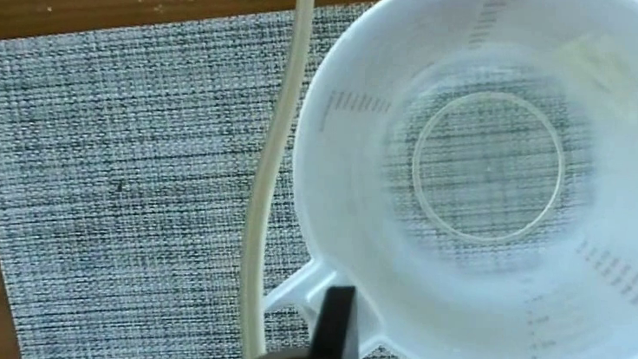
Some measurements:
Estimate the camera's range to the spot at (x=442, y=186). Report lengths in millimeters. Format: JSON -> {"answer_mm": 307}
Which one is farther, camera-wise: the spot at (x=126, y=194) or the spot at (x=544, y=100)? Format: JSON -> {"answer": "spot at (x=126, y=194)"}
The spot at (x=130, y=285) is how far from the camera in millimeters? Format: JSON -> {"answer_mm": 342}
distance from camera to the spot at (x=406, y=83) in millimeters? Format: JSON -> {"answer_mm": 297}
distance the spot at (x=505, y=179) and the spot at (x=130, y=285)
Report lengths in millimeters. Format: JSON -> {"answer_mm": 199}
Checking: how far is the spot at (x=505, y=179) from my camera right now in millimeters? Format: JSON -> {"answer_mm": 301}
What's the as-the-crow-flies distance from the spot at (x=126, y=194) to the spot at (x=544, y=100) in millimeters? Format: JSON -> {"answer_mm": 213}
